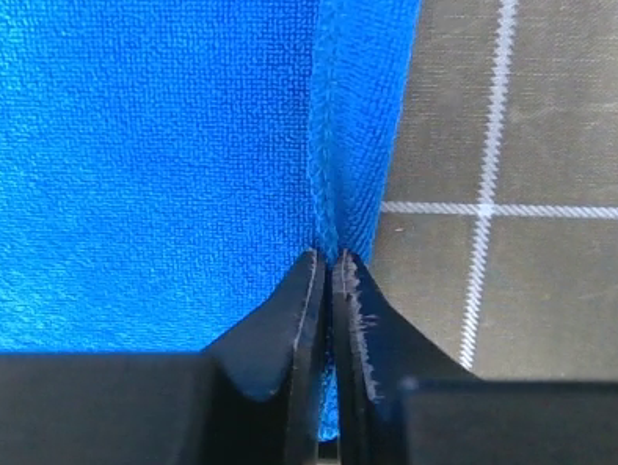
nearer the camera, pixel column 578, row 0 or pixel column 298, row 352: Pixel column 298, row 352
pixel column 603, row 107 camera distance: 128 mm
pixel column 16, row 77 / pixel column 394, row 164 distance: 85 mm
